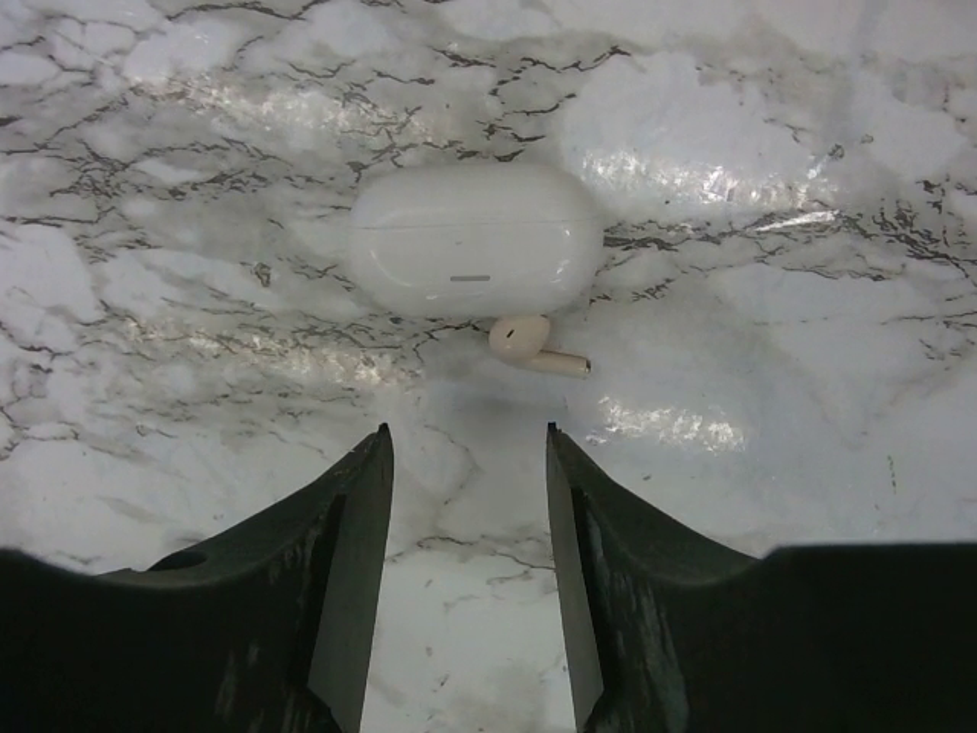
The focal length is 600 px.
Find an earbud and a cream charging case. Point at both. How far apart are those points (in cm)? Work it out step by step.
Earbud: at (516, 336), depth: about 17.1 cm
Cream charging case: at (480, 240), depth: about 14.8 cm
Difference across the image: about 2.5 cm
Depth difference = 17.1 - 14.8 = 2.3 cm
Straight-line distance = sqrt(difference across the image^2 + depth difference^2) = sqrt(2.5^2 + 2.3^2) = 3.4 cm
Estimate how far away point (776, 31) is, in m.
0.152
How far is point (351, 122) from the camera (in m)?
0.165
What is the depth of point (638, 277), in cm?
17.3
